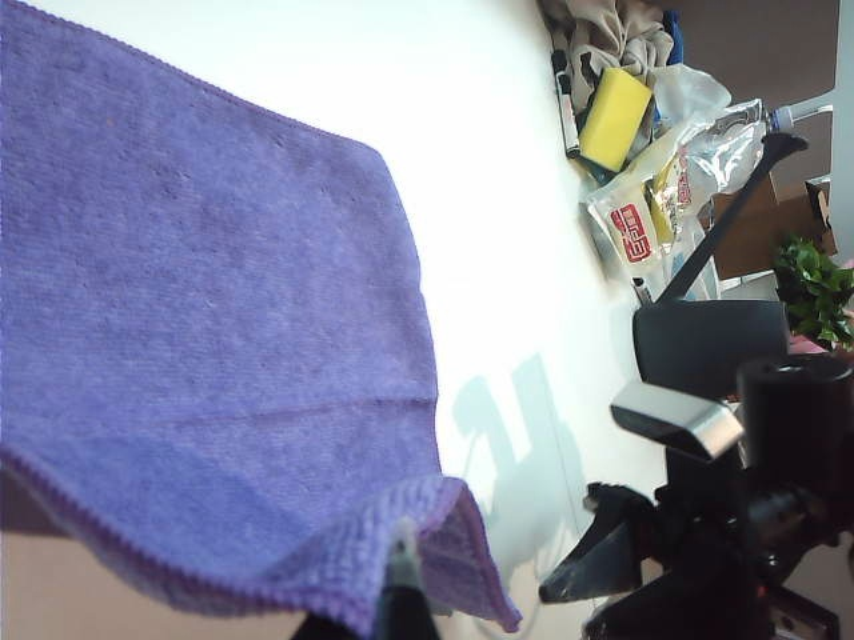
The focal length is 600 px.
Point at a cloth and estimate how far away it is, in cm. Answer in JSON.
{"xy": [220, 370], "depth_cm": 25.5}
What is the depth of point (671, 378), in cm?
76.6
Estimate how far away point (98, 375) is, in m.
0.215
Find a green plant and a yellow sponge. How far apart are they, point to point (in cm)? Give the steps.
Green plant: at (814, 287), depth ~ 128.1 cm
Yellow sponge: at (621, 99), depth ~ 71.0 cm
Difference across the image ~ 60.8 cm
Depth difference = 128.1 - 71.0 = 57.1 cm
Total distance = sqrt(difference across the image**2 + depth difference**2) = sqrt(60.8**2 + 57.1**2) = 83.4 cm
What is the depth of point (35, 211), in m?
0.208
